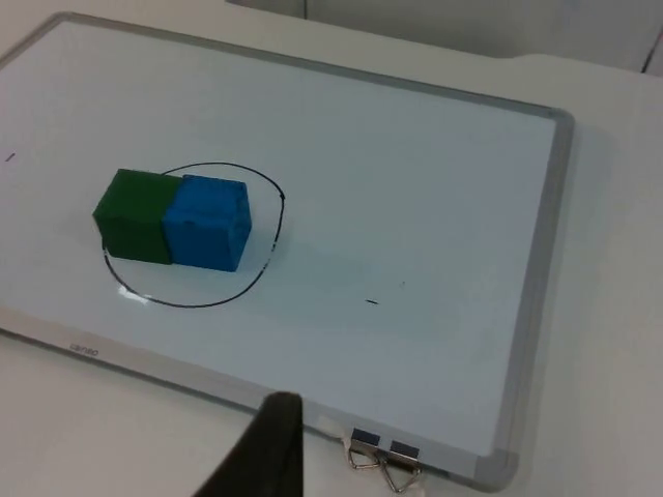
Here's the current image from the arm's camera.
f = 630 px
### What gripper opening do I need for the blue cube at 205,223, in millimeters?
I'd estimate 68 millimeters.

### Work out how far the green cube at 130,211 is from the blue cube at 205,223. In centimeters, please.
About 5.7 centimeters, straight-line.

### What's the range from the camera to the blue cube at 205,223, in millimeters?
452 millimeters or so.

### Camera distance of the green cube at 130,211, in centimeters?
Somewhere near 46.0 centimeters.

